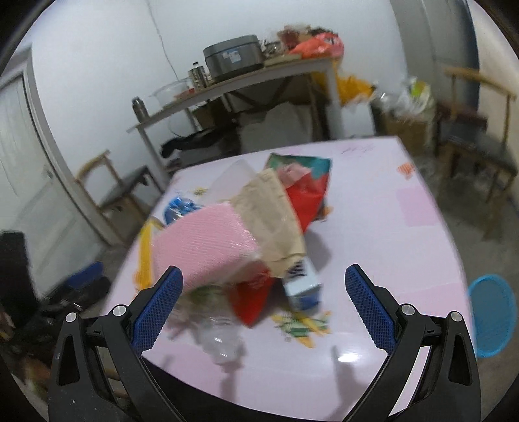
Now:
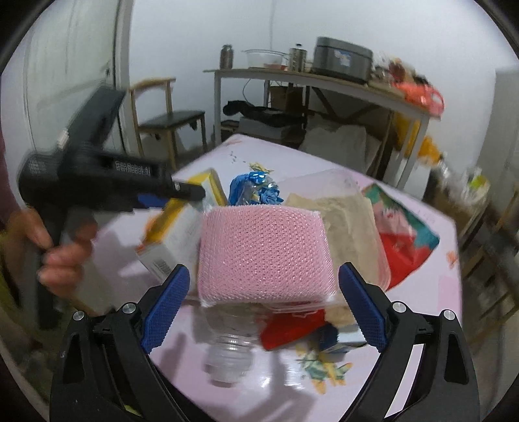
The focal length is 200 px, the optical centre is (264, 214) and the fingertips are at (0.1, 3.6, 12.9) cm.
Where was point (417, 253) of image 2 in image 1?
[320, 184]
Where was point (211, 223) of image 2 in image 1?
[156, 249]
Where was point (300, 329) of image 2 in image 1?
[263, 296]
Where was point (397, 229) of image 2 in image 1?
[297, 176]
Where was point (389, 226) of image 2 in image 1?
[291, 178]
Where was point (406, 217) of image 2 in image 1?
[300, 162]
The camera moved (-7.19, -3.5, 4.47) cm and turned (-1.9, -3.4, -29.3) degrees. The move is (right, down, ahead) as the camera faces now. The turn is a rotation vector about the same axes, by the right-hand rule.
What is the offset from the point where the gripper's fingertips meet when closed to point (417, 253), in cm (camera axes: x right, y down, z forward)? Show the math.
In image 1: (320, 184)
Lens distortion: too large to triangulate
Depth by eye: about 15.2 cm
Right of the camera: about 15.2 cm
Down from the camera: about 3.9 cm
Offset = (right, down, depth) - fingertips = (15.2, 3.9, 15.2) - (0.1, 3.6, 12.9) = (15.1, 0.3, 2.3) cm
Between the fingers? no
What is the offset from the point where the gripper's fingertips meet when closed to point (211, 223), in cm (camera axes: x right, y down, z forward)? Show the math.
In image 1: (156, 249)
Lens distortion: too large to triangulate
Depth by eye: about 16.4 cm
Right of the camera: about -4.5 cm
Down from the camera: about 0.8 cm
Offset = (right, down, depth) - fingertips = (-4.5, 0.8, 16.4) - (0.1, 3.6, 12.9) = (-4.6, -2.8, 3.5) cm
Between the fingers? no
